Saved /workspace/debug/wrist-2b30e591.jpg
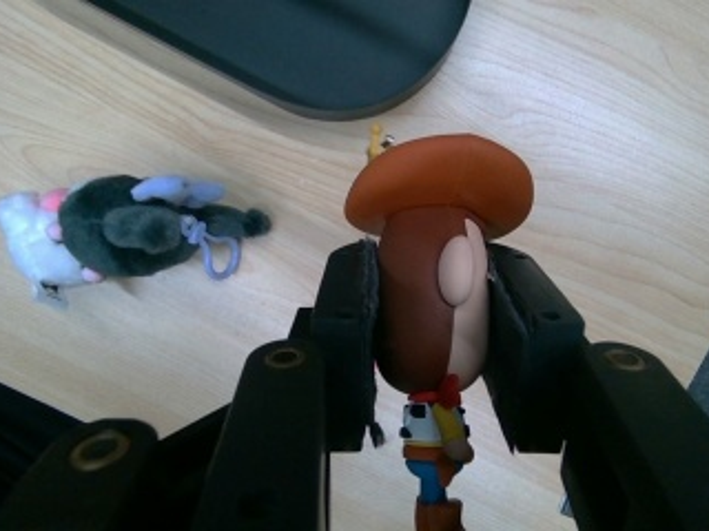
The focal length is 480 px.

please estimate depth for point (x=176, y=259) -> 26.1 cm
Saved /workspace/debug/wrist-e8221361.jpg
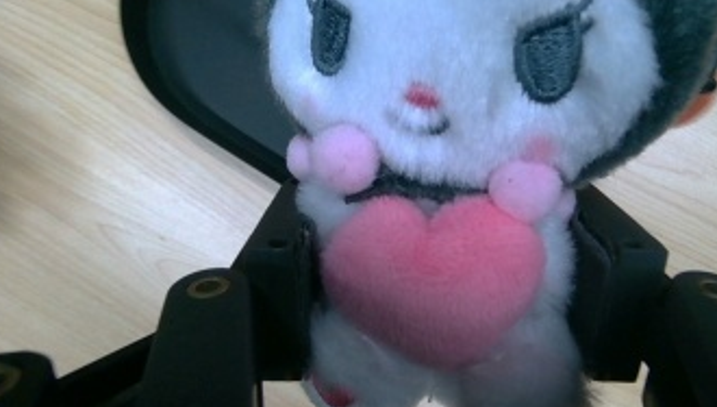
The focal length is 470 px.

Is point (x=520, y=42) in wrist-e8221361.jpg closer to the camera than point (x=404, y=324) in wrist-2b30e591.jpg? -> Yes
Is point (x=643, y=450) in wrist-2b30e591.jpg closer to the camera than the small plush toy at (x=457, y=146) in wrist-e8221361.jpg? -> Yes
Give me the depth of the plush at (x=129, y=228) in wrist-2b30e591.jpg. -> 21.3 cm
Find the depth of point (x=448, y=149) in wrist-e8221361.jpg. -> 7.5 cm
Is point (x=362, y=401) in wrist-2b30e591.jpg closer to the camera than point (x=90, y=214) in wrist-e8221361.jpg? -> Yes
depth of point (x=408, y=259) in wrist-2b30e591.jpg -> 9.1 cm
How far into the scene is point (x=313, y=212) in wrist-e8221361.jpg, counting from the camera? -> 8.8 cm
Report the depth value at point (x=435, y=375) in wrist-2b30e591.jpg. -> 8.4 cm
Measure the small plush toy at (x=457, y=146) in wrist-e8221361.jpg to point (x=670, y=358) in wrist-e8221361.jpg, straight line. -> 4.4 cm
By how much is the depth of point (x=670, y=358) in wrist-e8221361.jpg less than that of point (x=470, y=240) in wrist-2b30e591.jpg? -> 2.6 cm
